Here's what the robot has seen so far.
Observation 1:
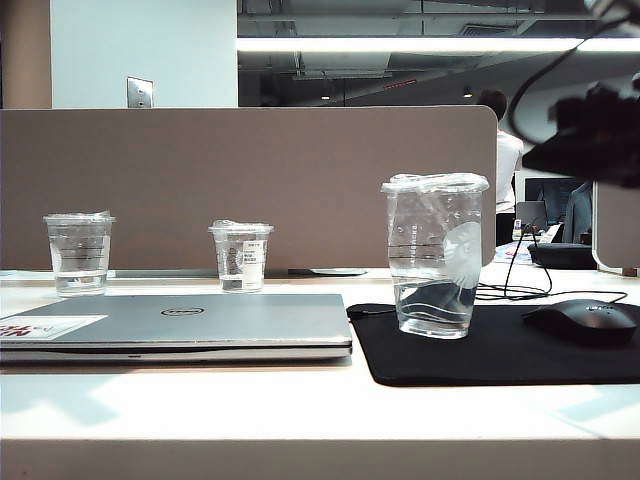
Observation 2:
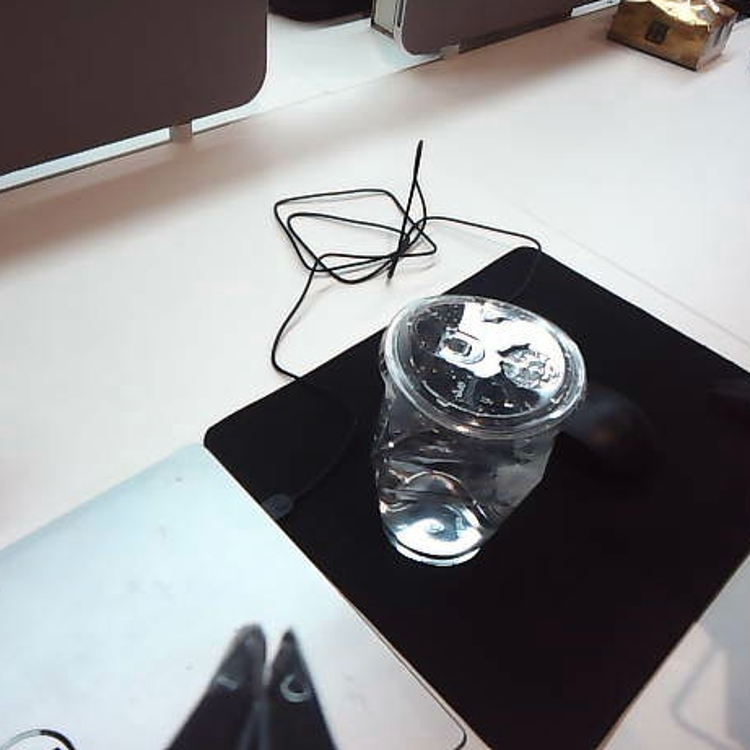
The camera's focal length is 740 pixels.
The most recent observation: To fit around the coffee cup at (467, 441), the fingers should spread 86 mm.
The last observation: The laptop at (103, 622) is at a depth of 376 mm.
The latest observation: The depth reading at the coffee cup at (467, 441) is 342 mm.
